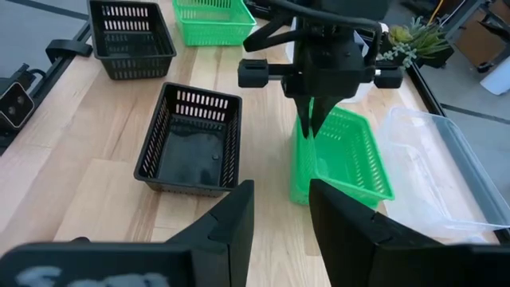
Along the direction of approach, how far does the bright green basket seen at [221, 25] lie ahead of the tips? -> Moving straight along its axis, the tool tip reaches the level of the bright green basket seen at [221, 25] after 16.7 in.
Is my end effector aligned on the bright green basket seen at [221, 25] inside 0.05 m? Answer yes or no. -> No.
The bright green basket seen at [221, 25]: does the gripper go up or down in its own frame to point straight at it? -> To aim directly at the bright green basket seen at [221, 25], the end effector must shift, in its own frame, up.
